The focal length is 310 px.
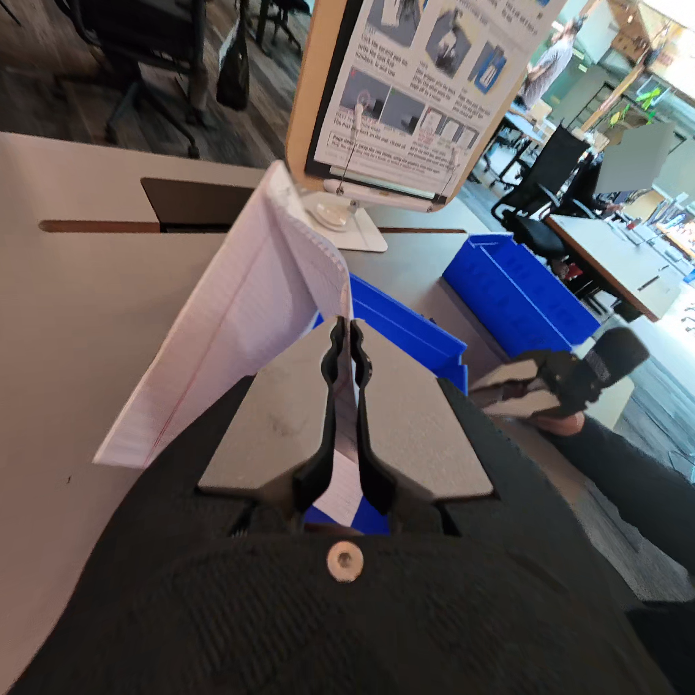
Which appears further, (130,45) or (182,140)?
(182,140)

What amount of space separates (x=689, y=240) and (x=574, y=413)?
20.234 feet

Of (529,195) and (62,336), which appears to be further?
(529,195)

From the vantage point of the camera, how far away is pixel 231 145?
201.7cm

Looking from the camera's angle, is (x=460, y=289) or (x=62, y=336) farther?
(x=460, y=289)

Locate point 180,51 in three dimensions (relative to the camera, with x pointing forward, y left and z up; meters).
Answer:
(1.477, 0.800, 1.416)

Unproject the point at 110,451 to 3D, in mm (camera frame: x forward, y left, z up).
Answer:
(126, 97, -43)

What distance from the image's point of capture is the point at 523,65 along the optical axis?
16.87 inches

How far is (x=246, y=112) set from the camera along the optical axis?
2402mm

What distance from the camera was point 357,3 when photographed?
11.55 inches

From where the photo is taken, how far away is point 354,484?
28.6cm

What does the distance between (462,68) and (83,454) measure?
22.96 inches

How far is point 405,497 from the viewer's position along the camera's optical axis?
6.7cm

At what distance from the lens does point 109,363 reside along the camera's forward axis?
284mm

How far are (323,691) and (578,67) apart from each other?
7.686 meters

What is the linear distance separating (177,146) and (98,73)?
67.4cm

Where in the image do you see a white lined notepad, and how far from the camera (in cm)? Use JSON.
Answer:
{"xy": [255, 319], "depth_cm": 15.6}

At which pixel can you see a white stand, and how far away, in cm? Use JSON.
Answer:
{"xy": [409, 82], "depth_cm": 37.2}

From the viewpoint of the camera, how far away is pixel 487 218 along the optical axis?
3534mm
